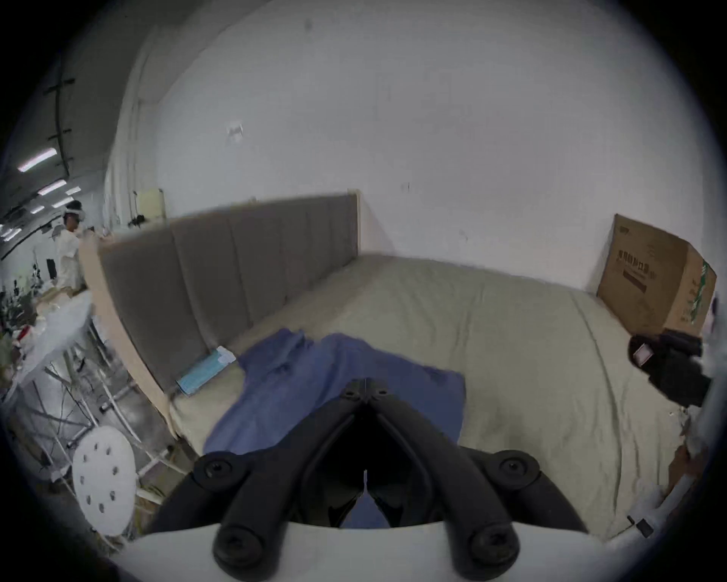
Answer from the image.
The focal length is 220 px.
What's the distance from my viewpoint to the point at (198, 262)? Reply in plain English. I'd say 38.2cm.
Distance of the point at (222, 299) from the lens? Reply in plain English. Depth: 46.6cm.
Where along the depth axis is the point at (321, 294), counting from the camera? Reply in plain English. Around 76.3cm.
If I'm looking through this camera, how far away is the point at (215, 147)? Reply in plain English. It's 136.3cm away.
